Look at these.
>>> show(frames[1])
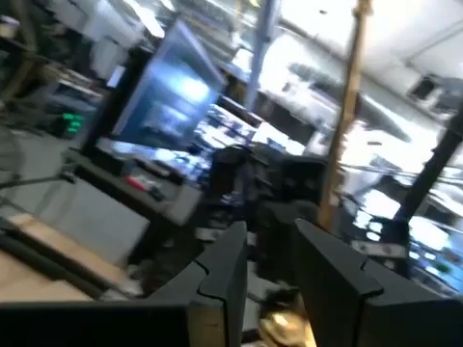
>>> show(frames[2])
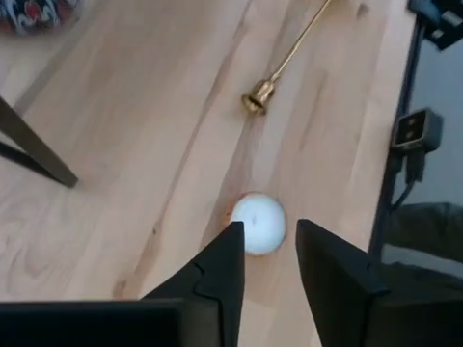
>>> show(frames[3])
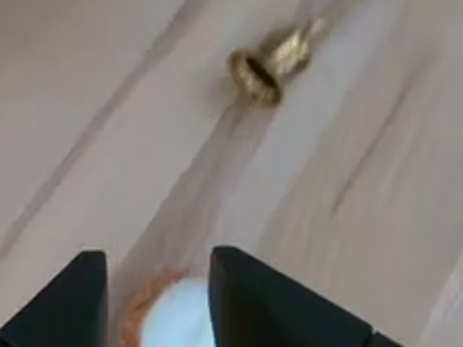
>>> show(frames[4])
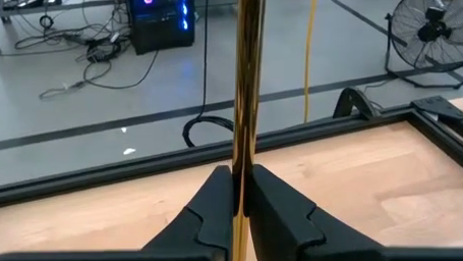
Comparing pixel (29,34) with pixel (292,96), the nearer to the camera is pixel (292,96).
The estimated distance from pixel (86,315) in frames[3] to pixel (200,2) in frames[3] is 1 ft.
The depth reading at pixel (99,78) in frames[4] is 7 ft.
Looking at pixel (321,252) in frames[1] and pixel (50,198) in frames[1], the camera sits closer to pixel (321,252) in frames[1].
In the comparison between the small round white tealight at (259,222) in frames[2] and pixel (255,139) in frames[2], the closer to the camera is the small round white tealight at (259,222) in frames[2].
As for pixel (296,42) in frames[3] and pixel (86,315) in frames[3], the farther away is pixel (296,42) in frames[3].
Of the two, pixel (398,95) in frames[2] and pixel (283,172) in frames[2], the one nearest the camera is pixel (283,172) in frames[2].
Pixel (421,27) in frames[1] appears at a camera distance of 9 ft.
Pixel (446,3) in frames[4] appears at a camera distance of 7 ft.
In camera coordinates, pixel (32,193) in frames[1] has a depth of 9 ft.
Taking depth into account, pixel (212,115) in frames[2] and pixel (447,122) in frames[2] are 6 ft apart.
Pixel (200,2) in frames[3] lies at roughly 1 ft from the camera.
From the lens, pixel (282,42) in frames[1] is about 14 ft away.
